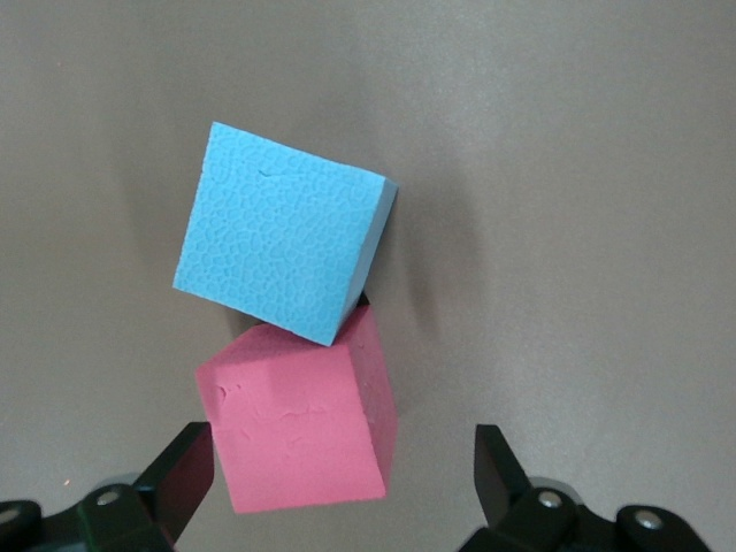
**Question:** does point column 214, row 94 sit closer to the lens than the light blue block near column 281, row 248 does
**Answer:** no

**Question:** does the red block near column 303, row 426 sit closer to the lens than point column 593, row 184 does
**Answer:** yes

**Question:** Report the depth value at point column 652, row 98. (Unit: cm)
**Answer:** About 18.1 centimeters from the camera.

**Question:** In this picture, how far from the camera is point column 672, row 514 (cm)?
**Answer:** About 9.6 centimeters from the camera.

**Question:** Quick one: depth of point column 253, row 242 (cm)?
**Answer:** The camera is 14.6 centimeters from point column 253, row 242.

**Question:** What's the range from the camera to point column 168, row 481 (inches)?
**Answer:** 4.7 inches from the camera.

